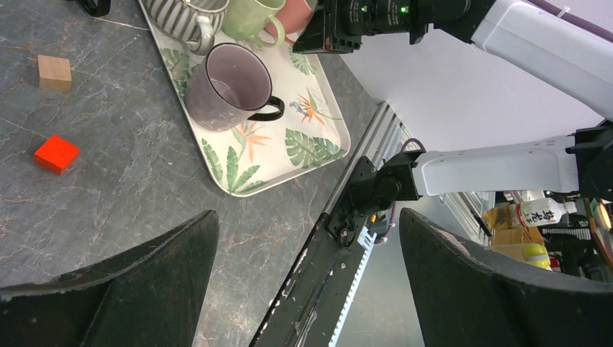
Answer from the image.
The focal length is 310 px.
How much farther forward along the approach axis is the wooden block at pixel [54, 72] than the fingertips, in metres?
0.195 m
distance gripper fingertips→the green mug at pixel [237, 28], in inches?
16.4 in
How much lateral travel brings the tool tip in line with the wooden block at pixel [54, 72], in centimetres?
left: 25.3 cm
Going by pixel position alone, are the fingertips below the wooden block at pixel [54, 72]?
yes
